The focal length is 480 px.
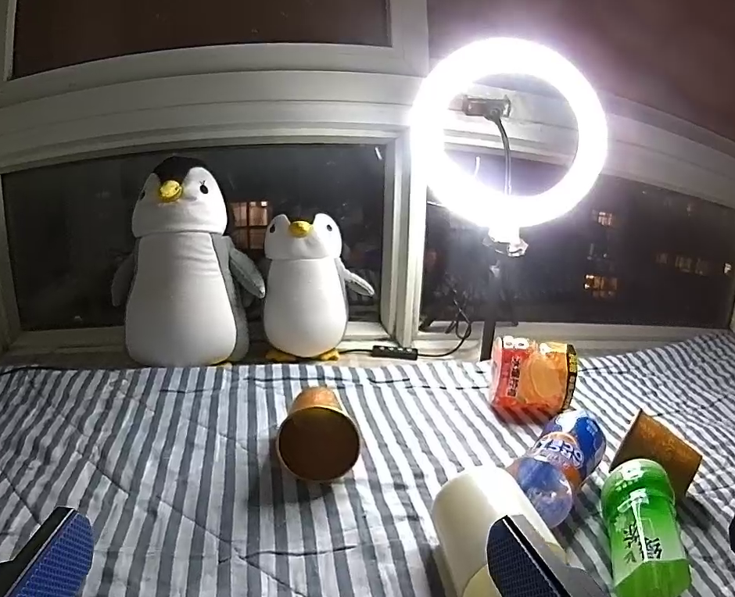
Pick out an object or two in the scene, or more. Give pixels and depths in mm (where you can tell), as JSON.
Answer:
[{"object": "lit ring light", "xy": [512, 131]}, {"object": "orange-brown paper cup", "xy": [318, 437], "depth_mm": 411}]

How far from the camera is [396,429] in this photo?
51.5 cm

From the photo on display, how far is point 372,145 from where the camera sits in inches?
29.12

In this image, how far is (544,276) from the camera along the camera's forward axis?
85.1 cm

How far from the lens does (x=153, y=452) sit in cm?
43.0

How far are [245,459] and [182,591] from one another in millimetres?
173

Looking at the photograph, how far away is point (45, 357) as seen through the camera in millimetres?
654

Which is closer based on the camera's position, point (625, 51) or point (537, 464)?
point (537, 464)

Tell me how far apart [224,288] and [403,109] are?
1.207 ft

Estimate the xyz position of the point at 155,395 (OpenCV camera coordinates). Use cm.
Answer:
(-25.9, 11.6, 54.3)

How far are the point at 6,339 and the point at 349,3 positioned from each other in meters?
0.805

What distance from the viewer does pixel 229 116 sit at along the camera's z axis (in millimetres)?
638

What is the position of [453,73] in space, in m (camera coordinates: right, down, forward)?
(0.116, -0.283, 0.554)

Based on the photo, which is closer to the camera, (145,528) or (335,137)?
(145,528)

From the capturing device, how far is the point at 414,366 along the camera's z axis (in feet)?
2.175

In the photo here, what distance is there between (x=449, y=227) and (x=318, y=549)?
22.53 inches

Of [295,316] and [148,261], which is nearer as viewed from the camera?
[148,261]

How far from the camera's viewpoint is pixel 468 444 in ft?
1.608
